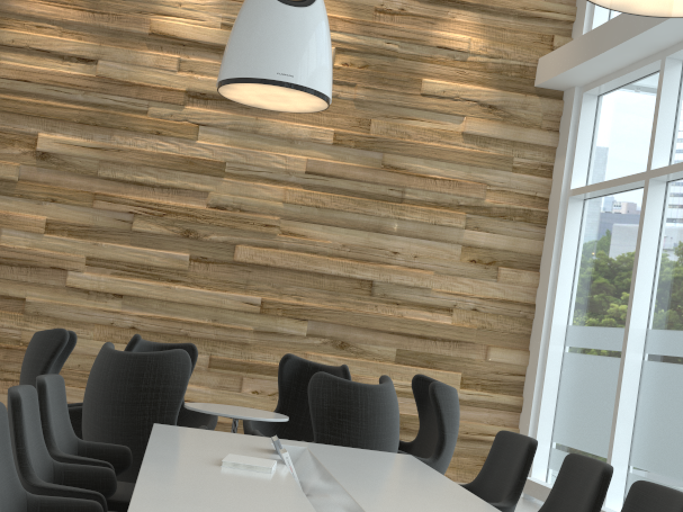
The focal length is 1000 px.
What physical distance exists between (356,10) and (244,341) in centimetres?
367

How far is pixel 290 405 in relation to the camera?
890cm

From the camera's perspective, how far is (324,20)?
7555 millimetres

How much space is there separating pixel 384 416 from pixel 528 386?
15.3 ft

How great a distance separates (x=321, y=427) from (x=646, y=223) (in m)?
4.26

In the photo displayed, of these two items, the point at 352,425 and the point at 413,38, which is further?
the point at 413,38

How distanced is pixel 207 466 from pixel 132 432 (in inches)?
75.1

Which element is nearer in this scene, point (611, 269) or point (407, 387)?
point (611, 269)

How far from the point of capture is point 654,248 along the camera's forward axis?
9.02 m

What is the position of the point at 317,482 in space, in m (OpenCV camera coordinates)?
(-0.11, 1.06, 4.64)

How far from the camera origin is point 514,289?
10750 millimetres

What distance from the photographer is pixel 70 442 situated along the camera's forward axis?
5146 mm

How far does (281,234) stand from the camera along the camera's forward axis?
1049 centimetres

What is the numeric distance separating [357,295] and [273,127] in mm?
1956

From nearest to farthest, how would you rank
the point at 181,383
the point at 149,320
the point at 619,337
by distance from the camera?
the point at 181,383
the point at 619,337
the point at 149,320

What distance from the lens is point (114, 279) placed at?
1022 centimetres

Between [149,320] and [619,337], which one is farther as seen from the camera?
[149,320]

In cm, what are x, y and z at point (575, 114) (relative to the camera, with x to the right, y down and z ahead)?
(244, -147, 1068)

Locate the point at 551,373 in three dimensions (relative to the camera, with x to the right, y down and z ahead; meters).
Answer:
(2.19, 1.22, 10.41)

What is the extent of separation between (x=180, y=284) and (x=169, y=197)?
91cm

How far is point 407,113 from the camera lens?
10.7 metres

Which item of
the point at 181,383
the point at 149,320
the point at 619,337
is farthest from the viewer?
the point at 149,320

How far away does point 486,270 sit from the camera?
10.7 m
